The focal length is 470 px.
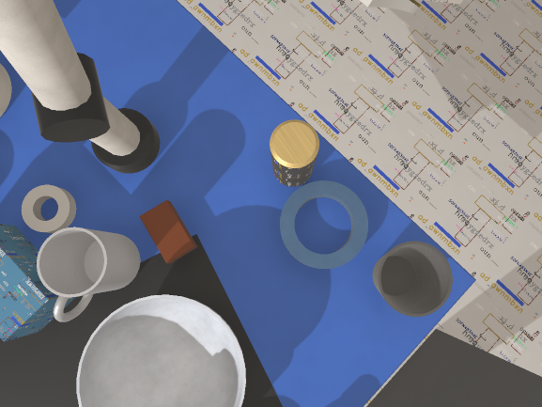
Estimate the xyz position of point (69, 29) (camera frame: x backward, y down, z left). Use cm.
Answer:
(-65.8, -23.9, 27.5)

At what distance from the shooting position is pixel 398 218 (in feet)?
2.008

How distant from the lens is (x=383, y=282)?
599 millimetres

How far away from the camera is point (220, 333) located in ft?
1.886

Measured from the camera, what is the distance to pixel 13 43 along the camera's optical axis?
1.024 feet

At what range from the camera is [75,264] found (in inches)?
23.21

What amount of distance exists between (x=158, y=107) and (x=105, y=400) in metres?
0.373

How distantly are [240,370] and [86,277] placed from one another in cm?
23.2

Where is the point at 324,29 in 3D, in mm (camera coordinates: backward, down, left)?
(-1505, -562, -175)

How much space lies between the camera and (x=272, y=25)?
1512mm

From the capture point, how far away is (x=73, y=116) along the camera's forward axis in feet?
1.401

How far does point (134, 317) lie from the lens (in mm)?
570
